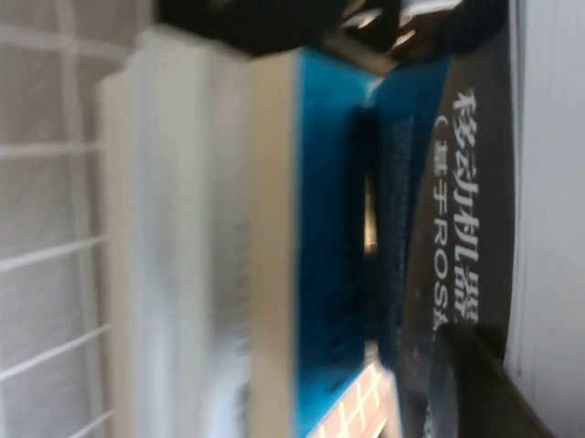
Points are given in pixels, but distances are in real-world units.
1. Please determine how far apart pixel <96, 318> and pixel <455, 385> are.
roughly 20.5 cm
2. Hey, which is nearer the camera, pixel <455, 385> or pixel <96, 318>?
pixel <455, 385>
3. pixel <388, 22> or pixel <74, 133> nearer to camera
pixel <74, 133>
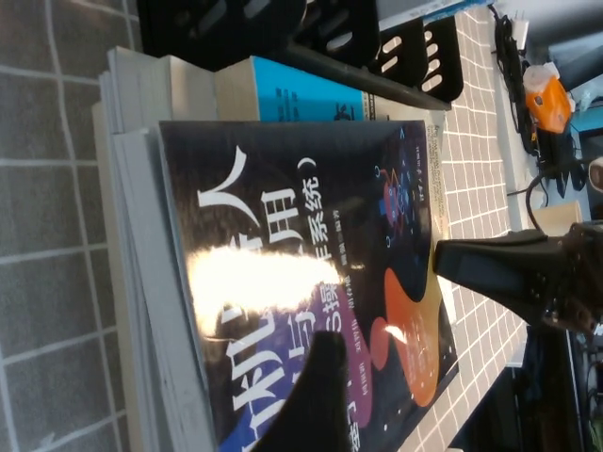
4. Please determine how far apart pixel <308, 55> and pixel <484, 177> are.
roughly 67.4 cm
5. Hey, which is nearer the camera, pixel <505, 91> or pixel <484, 177>?
pixel <484, 177>
6. pixel <528, 206> or pixel <245, 415> nearer to camera
pixel <245, 415>
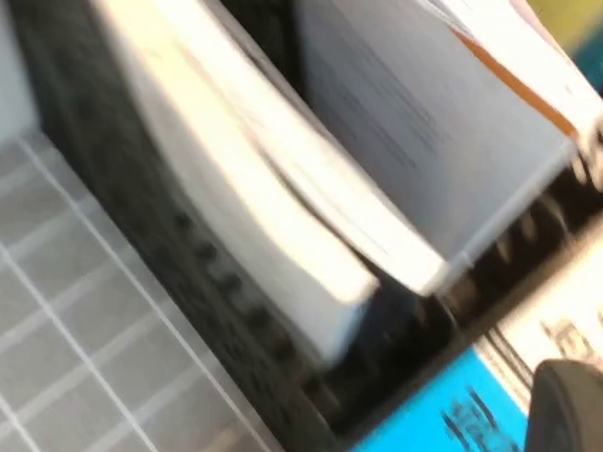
7. Please determine how far apart pixel <46, 199> and pixel <470, 171> are.
roughly 30.2 cm
8. pixel <522, 127> or pixel <184, 435> nearer to camera
pixel <522, 127>
